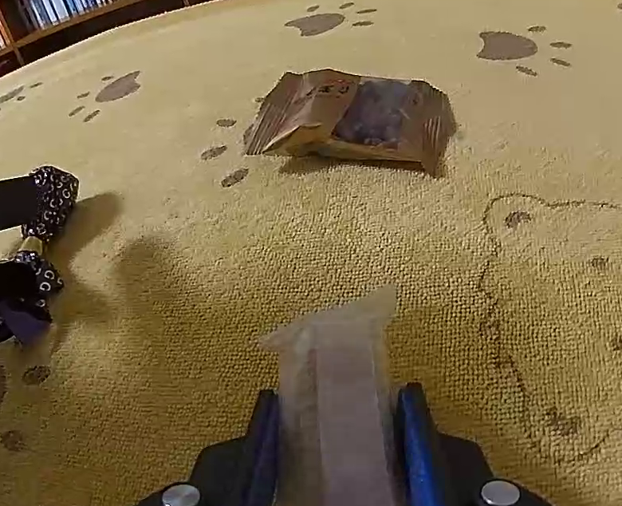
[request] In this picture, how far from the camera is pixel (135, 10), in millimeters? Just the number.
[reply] 1571
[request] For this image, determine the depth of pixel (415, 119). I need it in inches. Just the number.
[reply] 7.7
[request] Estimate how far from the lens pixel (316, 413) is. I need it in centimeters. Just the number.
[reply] 10.8
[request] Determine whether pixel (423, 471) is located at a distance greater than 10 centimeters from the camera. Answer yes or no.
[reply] No.
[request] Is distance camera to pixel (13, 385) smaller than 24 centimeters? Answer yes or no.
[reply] Yes.
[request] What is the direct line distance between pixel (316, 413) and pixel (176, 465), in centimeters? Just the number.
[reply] 4.9
